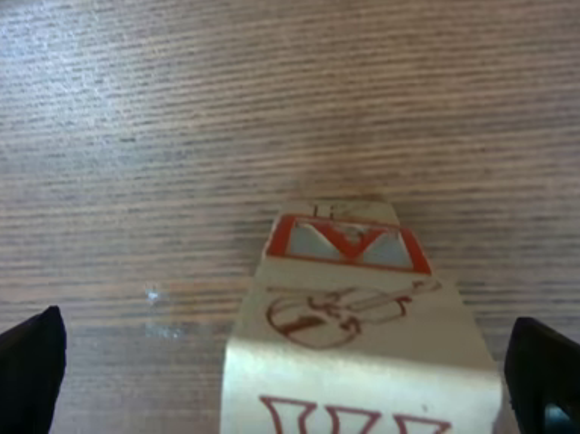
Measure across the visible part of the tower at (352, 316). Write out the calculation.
Real size ≈ 3.0 cm
Endpoints: (236, 316), (471, 316)
Size in the image = 471 - 236 = 235 px
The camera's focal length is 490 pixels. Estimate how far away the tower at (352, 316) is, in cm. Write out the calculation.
Distance = focal length × real size / size in the image = 490 × 3.0 / 235 = 6.3 cm
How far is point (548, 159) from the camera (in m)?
0.13
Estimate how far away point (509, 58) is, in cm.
13.0
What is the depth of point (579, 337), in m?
0.14
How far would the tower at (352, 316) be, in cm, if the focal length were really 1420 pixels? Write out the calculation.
Distance = focal length × real size / size in the image = 1420 × 3.0 / 235 = 18.1 cm
